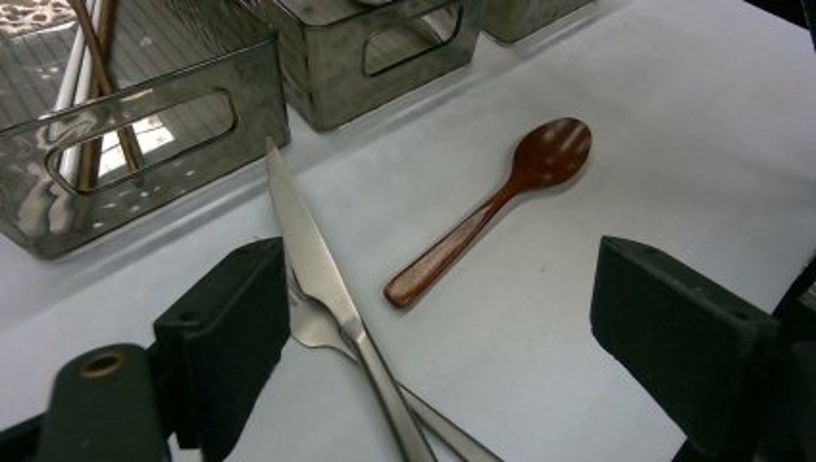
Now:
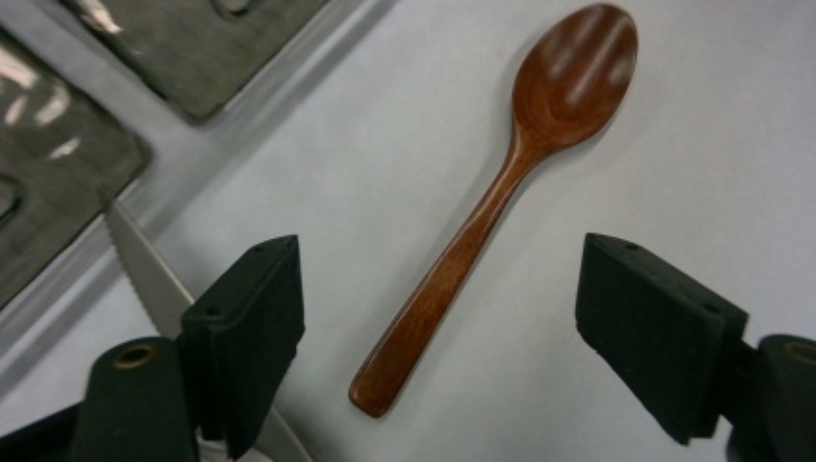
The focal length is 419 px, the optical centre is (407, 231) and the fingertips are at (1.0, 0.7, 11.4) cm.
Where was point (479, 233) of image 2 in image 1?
[482, 221]
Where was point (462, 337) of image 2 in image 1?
[464, 279]
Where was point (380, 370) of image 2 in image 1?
[408, 278]
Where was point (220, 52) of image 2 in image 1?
[354, 93]
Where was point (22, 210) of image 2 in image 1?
[225, 138]
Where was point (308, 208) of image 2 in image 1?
[378, 188]
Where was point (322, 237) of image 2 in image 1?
[384, 205]
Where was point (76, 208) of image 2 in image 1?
[251, 149]
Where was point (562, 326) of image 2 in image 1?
[532, 287]
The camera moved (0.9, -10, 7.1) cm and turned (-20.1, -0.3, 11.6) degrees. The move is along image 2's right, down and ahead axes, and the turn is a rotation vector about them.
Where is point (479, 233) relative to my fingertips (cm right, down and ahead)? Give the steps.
In image 1: (482, 221)
Lens distortion: small
Without the rotation = (482, 221) rotated by (20.1, 0.3, -11.6) degrees = (471, 50)
Disparity in y = 50 - 233 = -183 px
Pixels from centre = 50 - 231 = -181 px
Depth = (focal length * move down - pixels from centre * move ahead) / disparity = (419 * (-10) - (-181) * 7.1) / (-183) = (-4190 - (-1285.1)) / (-183) = -2904.9 / (-183) = 15.9 cm
Right of the camera = (x - centre x) * depth / focal length = (479 - 407) * 15.9 / 419 = 2.7 cm
Down from the camera = (y - centre y) * depth / focal length = (233 - 231) * 15.9 / 419 = 0.1 cm
From the fingertips = (right, down, depth) - fingertips = (2.7, 0.1, 15.9) - (1.0, 0.7, 11.4) = (1.7, -0.6, 4.5) cm
Between the fingers? no
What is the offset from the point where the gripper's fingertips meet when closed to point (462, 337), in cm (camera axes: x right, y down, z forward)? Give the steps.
In image 1: (464, 279)
Lens distortion: small
Without the rotation = (464, 279) rotated by (20.1, 0.3, -11.6) degrees = (461, 118)
Disparity in y = 118 - 337 = -219 px
Pixels from centre = 118 - 231 = -113 px
Depth = (focal length * move down - pixels from centre * move ahead) / disparity = (419 * (-10) - (-113) * 7.1) / (-219) = (-4190 - (-802.3)) / (-219) = -3387.7 / (-219) = 15.5 cm
Right of the camera = (x - centre x) * depth / focal length = (462 - 407) * 15.5 / 419 = 2.0 cm
Down from the camera = (y - centre y) * depth / focal length = (337 - 231) * 15.5 / 419 = 3.9 cm
From the fingertips = (right, down, depth) - fingertips = (2.0, 3.9, 15.5) - (1.0, 0.7, 11.4) = (1.0, 3.2, 4.1) cm
Between the fingers? no
